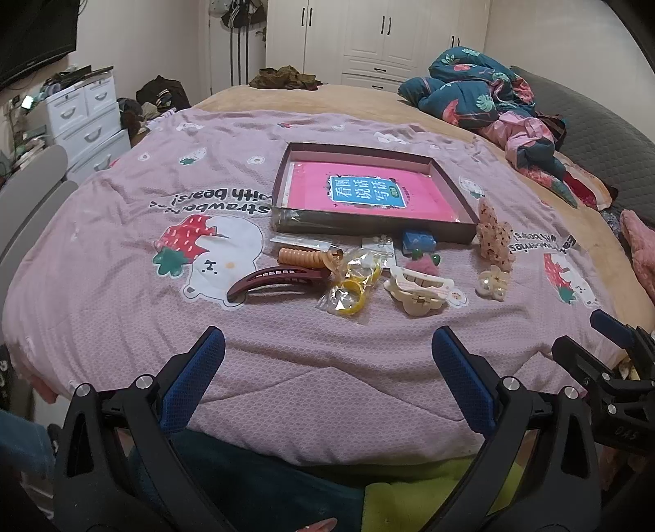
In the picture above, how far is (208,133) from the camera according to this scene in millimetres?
548

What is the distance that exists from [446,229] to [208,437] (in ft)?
1.24

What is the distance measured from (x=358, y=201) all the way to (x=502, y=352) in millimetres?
300

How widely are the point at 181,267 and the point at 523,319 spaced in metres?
0.43

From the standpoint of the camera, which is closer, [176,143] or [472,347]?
[472,347]

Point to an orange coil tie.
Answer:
[301,257]

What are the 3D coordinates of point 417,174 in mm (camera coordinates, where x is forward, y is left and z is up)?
(488, -192, 183)

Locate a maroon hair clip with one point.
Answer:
[272,280]

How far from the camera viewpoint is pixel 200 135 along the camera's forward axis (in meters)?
0.54

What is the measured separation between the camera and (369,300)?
0.845 feet

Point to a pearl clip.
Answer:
[493, 282]

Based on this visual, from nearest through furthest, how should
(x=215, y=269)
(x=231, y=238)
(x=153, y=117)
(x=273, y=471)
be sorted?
(x=273, y=471) < (x=215, y=269) < (x=231, y=238) < (x=153, y=117)

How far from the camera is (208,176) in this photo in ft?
1.31

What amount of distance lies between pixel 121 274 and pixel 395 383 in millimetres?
333

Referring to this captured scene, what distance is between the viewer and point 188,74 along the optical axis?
205.9 centimetres

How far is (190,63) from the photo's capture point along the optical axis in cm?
201.4

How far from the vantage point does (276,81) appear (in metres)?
1.17

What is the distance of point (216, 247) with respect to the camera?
0.29 m

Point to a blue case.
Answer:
[417, 242]

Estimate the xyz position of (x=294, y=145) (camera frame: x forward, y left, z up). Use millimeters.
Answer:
(457, 63, 226)

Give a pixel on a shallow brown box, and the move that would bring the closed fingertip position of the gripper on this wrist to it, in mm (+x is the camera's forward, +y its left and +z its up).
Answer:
(424, 188), offset (318, -190, 176)

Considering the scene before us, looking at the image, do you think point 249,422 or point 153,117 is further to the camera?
point 153,117

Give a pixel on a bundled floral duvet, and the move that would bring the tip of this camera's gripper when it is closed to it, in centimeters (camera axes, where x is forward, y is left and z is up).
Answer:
[486, 94], offset (70.8, -77.8, 84.2)
